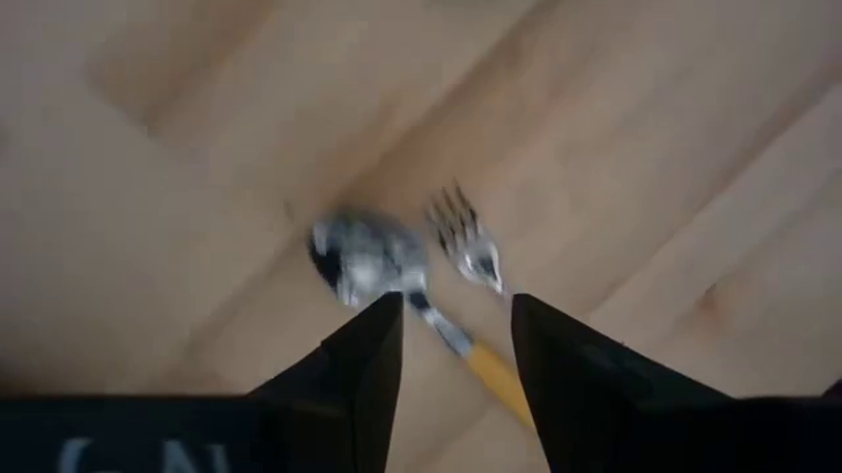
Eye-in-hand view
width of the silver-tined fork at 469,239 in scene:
2 centimeters
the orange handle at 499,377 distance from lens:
22 centimeters
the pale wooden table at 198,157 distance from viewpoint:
16 centimeters
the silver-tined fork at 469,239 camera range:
20 centimeters
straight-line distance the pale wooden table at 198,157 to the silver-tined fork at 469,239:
12 centimeters
